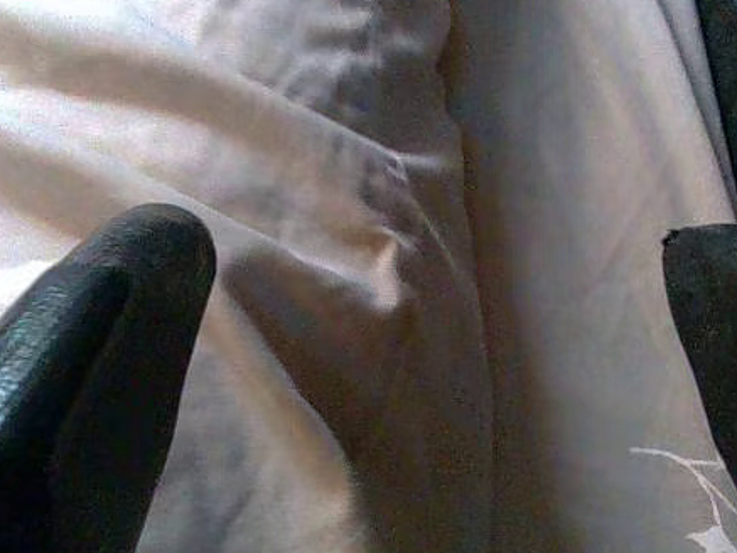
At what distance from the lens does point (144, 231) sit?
0.280 feet

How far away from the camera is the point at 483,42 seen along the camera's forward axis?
1.173 ft

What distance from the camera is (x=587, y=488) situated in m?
0.257

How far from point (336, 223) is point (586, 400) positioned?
0.151 meters

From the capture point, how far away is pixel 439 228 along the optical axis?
21.5cm

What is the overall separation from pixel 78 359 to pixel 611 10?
0.391 m

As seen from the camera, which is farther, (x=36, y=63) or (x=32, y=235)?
(x=36, y=63)

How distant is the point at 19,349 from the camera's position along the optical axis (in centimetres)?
6.5

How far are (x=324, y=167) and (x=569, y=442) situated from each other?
154mm

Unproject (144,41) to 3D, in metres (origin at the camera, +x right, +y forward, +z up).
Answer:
(-0.067, 0.203, 0.071)

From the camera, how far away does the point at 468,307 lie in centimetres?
22.2

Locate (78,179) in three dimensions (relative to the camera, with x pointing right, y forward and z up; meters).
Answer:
(-0.074, 0.176, 0.025)

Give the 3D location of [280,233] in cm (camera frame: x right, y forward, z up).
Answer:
(-2.2, 17.0, 1.1)

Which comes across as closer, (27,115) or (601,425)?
(27,115)

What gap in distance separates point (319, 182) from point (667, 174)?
0.723 ft

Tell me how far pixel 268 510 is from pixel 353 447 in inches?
0.89

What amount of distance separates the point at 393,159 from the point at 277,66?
4.5 centimetres

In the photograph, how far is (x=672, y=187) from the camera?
0.324 meters

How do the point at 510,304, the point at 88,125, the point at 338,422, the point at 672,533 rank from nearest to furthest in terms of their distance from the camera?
the point at 338,422
the point at 88,125
the point at 672,533
the point at 510,304

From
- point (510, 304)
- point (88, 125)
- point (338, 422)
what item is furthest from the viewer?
point (510, 304)

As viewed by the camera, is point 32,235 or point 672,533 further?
point 672,533

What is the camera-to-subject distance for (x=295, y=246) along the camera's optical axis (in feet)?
0.556

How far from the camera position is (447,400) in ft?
0.630
